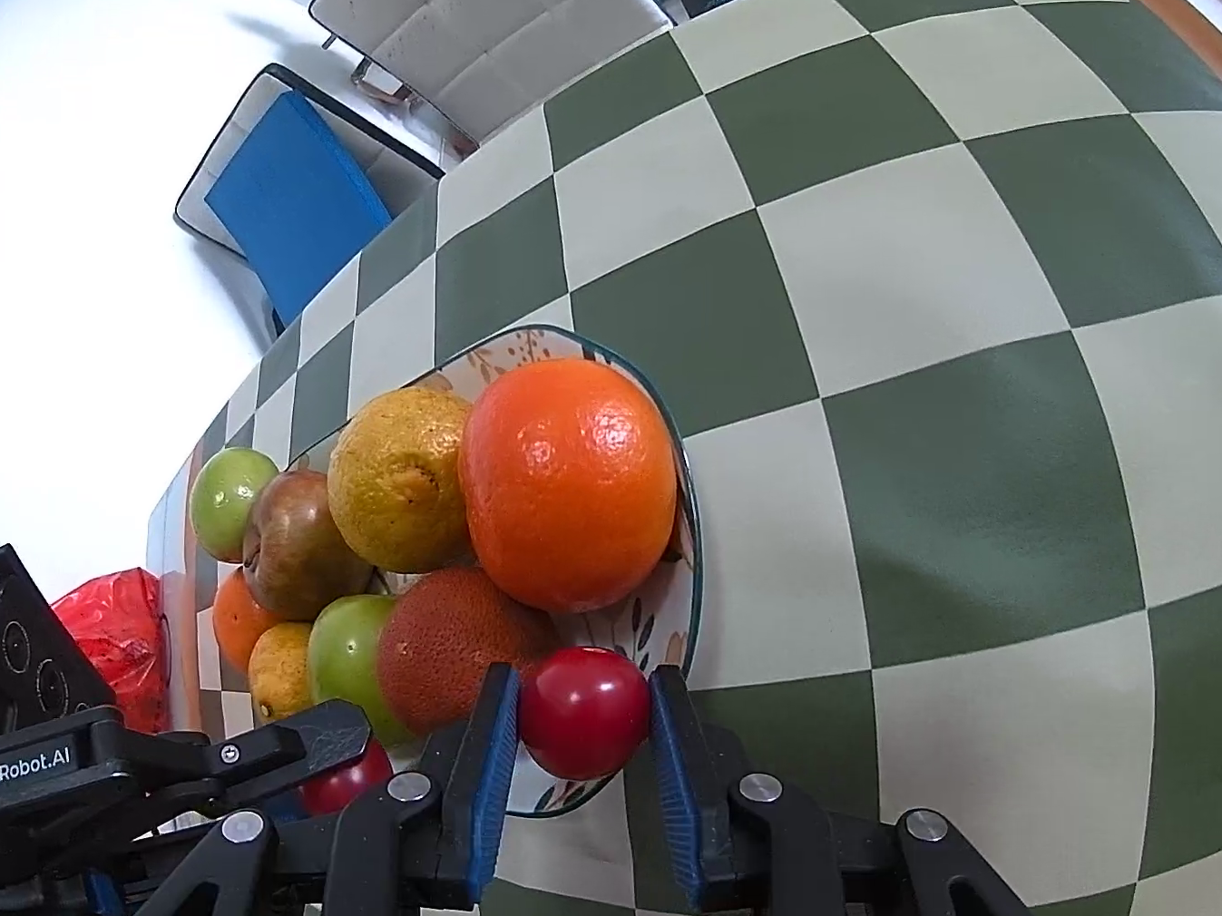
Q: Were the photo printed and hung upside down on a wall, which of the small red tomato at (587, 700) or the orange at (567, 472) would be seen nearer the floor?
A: the orange
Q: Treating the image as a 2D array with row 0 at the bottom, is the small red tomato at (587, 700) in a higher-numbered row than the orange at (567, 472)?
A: no
